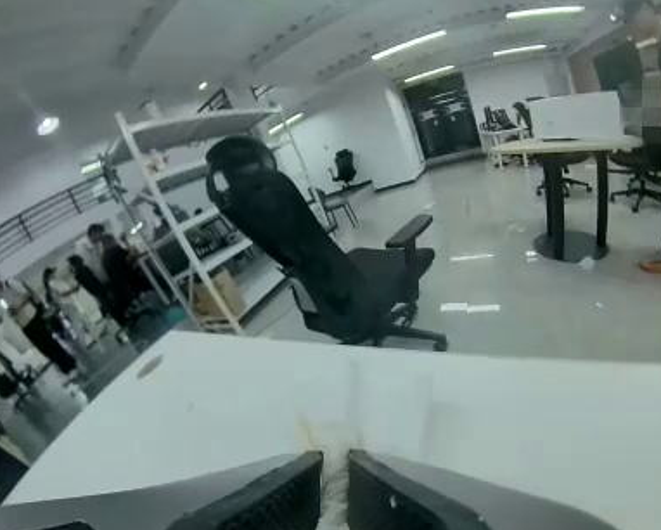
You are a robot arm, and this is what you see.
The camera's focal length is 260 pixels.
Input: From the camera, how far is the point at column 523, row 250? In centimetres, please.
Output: 173.9 centimetres
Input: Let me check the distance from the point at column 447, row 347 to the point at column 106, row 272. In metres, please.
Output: 3.727 metres
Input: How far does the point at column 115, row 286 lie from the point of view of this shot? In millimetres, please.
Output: 2794 millimetres
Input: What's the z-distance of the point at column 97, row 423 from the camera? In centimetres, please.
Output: 25.6 centimetres
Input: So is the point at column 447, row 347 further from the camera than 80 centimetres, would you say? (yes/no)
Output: yes
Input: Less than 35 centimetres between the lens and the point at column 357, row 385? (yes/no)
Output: yes
